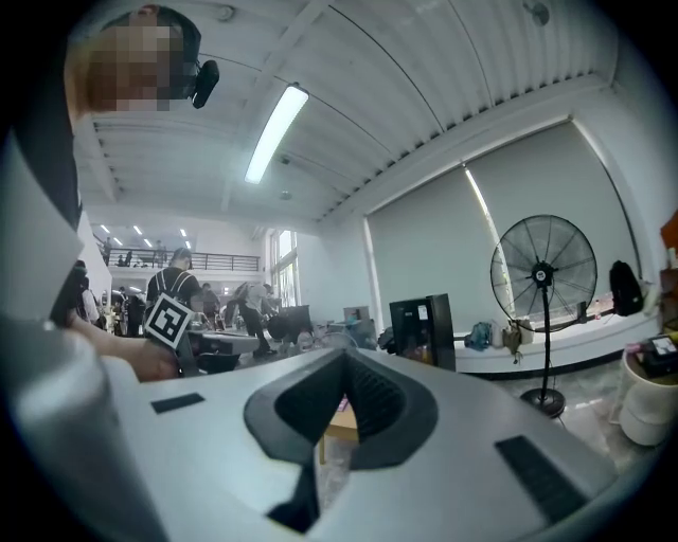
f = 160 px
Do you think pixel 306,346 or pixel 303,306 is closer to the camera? pixel 306,346
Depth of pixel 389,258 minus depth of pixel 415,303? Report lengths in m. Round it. 1.3
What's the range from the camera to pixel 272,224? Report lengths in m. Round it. 2.8
